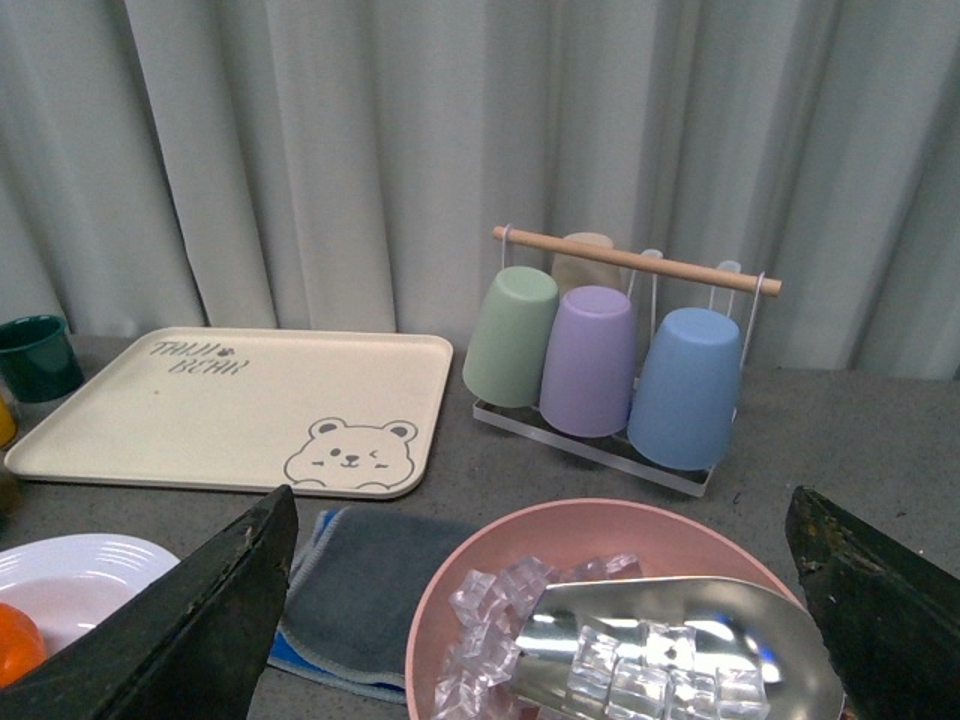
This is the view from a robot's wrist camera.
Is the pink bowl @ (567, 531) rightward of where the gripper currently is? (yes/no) yes
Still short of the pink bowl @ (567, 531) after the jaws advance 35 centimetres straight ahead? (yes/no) no
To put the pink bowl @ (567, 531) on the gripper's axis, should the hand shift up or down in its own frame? down
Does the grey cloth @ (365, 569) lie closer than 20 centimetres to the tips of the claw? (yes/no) no
